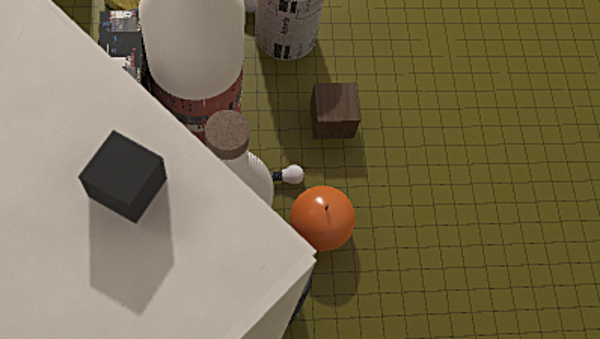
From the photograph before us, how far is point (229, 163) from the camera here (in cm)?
49.4

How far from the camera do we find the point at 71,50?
1.191ft

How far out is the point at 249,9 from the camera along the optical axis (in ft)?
2.776

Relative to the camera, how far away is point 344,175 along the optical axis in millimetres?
799

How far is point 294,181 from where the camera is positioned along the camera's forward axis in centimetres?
77.4

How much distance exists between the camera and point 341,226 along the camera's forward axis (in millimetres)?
717

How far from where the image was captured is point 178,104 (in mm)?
657

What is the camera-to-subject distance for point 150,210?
336 millimetres

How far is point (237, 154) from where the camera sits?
482 mm
